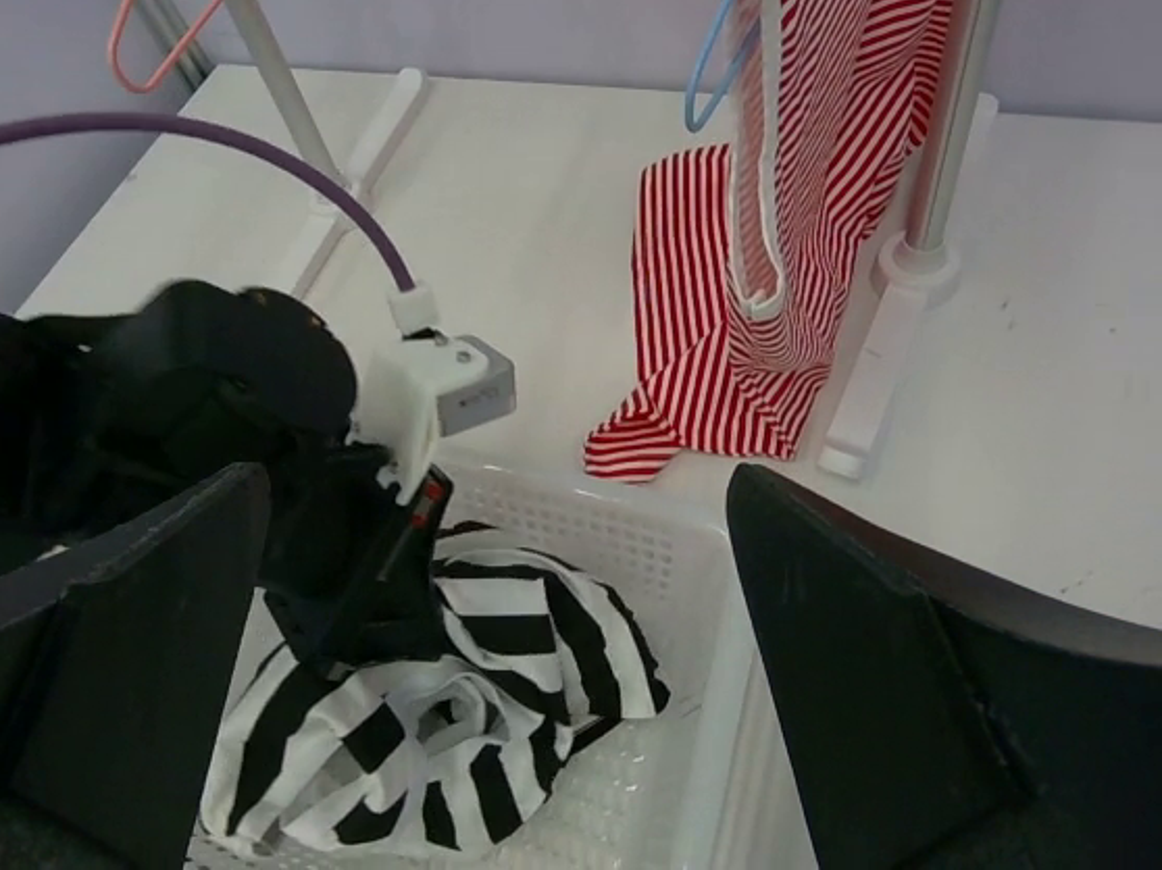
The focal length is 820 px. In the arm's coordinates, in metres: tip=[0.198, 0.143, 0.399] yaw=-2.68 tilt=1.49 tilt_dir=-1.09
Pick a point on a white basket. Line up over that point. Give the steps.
White basket: at (636, 802)
Going straight down, the gripper lands at: (668, 799)
Gap right in the picture ≈ -0.019 m
Gap up in the picture ≈ 0.000 m
Picture right, in the arm's axes = (cos(yaw), sin(yaw)) = (cos(-2.68), sin(-2.68)) = (-0.895, -0.445)
Picture up, in the arm's axes = (-sin(yaw), cos(yaw)) = (0.445, -0.895)
Move = gap right · picture right + gap up · picture up = -0.019 · (-0.895, -0.445) + 0.000 · (0.445, -0.895) = (0.017, 0.008) m
Target = tip + move = (0.198, 0.143) + (0.017, 0.008) = (0.215, 0.151) m
Length of the move = √(0.017² + 0.008²) = 0.019 m
Lined up to begin with (within 0.02 m)? 0.019 < 0.02, so yes
